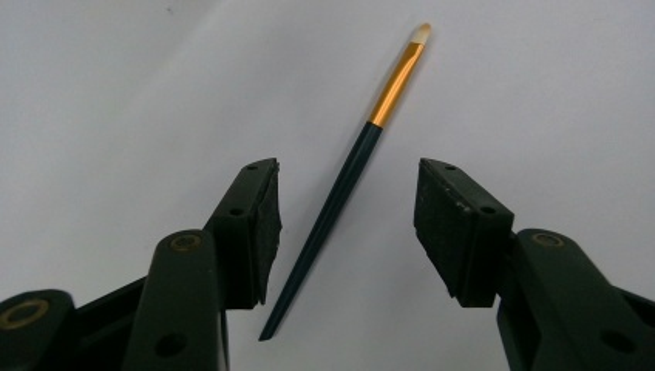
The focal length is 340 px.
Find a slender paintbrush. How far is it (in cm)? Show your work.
Location: (365, 144)
Edges: (266, 338), (425, 24)
Size in pixels = √((425 − 266)² + (338 − 24)²) = 352 px
Real size ≈ 15.0 cm
Distance = focal length × real size / size in pixels = 340 × 15.0 / 352 = 14.5 cm
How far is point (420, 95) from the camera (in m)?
0.137
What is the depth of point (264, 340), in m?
0.154
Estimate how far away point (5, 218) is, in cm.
15.5
